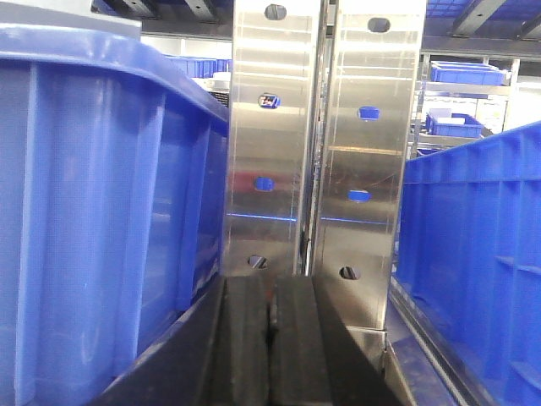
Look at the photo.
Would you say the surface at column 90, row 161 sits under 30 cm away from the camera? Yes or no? Yes
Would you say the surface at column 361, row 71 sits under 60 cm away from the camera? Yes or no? Yes
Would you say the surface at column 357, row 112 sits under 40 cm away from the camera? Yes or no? Yes
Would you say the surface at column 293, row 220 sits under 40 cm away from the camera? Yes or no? Yes
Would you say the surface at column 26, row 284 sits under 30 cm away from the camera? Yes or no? Yes
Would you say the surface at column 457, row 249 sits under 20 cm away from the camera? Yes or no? No
